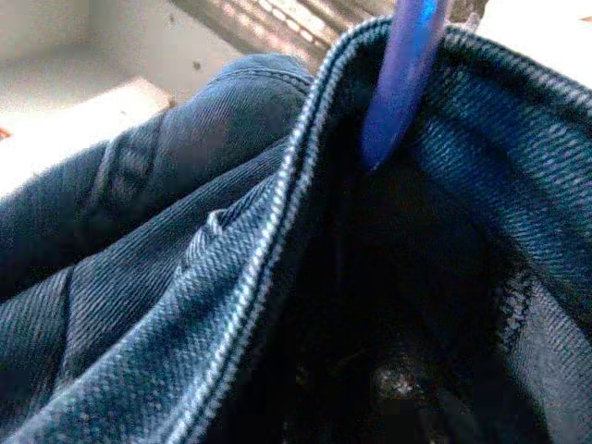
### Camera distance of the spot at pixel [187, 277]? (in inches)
approximately 2.4 inches

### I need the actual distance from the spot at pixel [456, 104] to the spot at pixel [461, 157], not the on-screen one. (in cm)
approximately 0.9 centimeters

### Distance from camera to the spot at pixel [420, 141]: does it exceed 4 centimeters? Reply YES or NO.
YES

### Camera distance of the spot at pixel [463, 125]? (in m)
approximately 0.063 meters

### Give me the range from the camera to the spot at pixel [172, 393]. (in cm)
approximately 5.5 centimeters

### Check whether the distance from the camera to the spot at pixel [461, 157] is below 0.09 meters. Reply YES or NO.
YES

